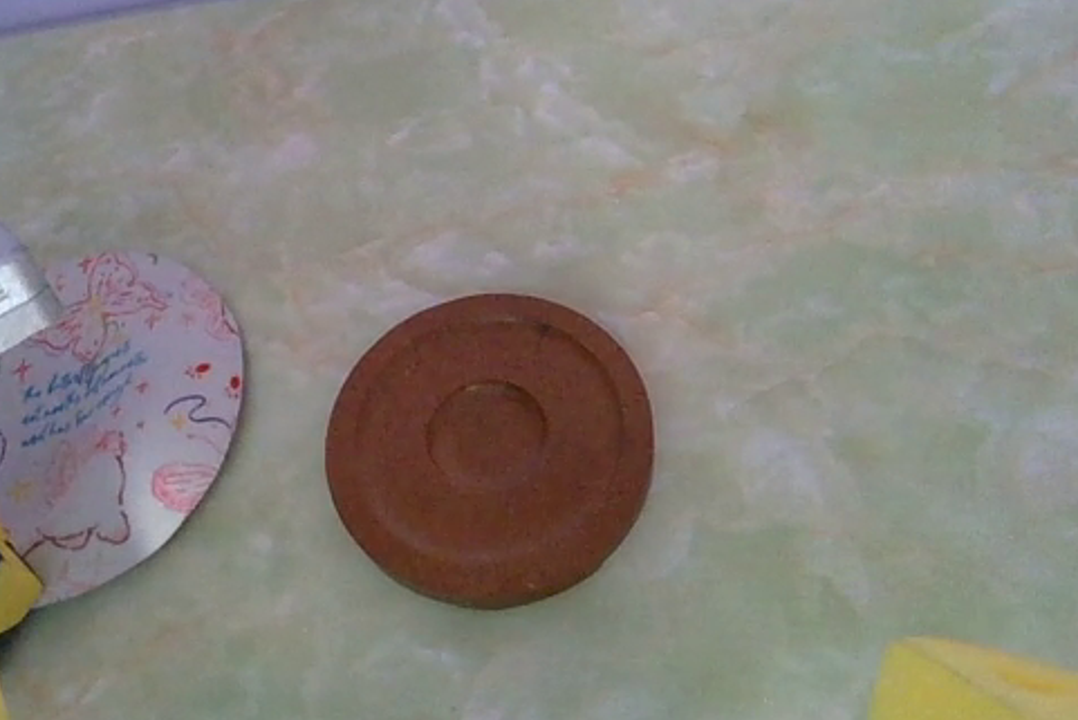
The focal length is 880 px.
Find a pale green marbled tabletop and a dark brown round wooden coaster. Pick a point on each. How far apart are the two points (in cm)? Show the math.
Pale green marbled tabletop: at (863, 214), depth ≈ 31.0 cm
Dark brown round wooden coaster: at (489, 451), depth ≈ 28.7 cm
Gap in the image plane ≈ 15.9 cm
Depth gap = 31.0 - 28.7 = 2.3 cm
Distance = sqrt(gap in the image plane^2 + depth gap^2) = sqrt(15.9^2 + 2.3^2) = 16.1 cm
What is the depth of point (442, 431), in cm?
29.6
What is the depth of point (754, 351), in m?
0.293
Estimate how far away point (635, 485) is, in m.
0.268
